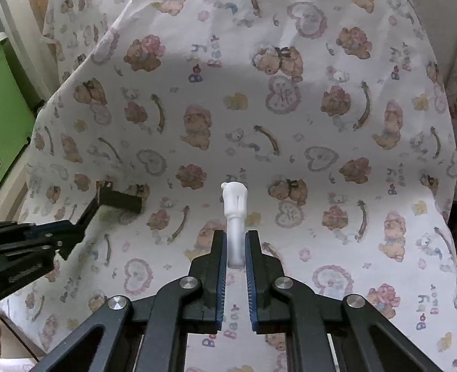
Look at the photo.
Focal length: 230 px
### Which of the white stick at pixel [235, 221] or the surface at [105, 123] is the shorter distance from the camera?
Closer: the white stick at pixel [235, 221]

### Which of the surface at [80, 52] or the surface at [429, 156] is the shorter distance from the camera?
Closer: the surface at [429, 156]

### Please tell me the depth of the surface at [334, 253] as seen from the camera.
Somewhere near 170mm.

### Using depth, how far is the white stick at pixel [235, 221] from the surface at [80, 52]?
I get 377mm.

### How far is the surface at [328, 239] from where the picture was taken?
Looks like 179mm.

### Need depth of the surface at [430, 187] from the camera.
177mm or so.

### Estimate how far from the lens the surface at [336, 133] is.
Approximately 170mm.

